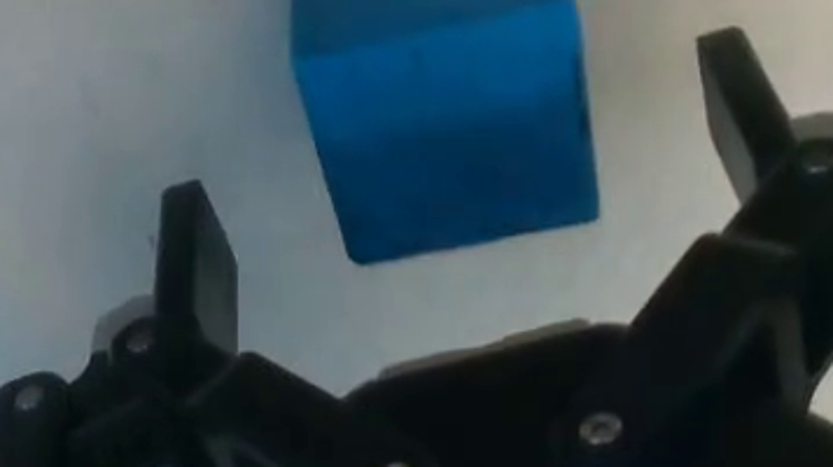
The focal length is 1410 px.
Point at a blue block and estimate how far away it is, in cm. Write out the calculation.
Location: (435, 12)
Edge pixels: (302, 92), (579, 37)
Span in pixels = √((579 - 302)² + (92 - 37)²) = 282 px
True span ≈ 4.7 cm
Distance = focal length · true span / span in pixels = 1410 · 4.7 / 282 = 23.5 cm
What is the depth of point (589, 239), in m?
0.334
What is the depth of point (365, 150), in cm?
25.2
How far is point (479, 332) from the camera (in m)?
0.354
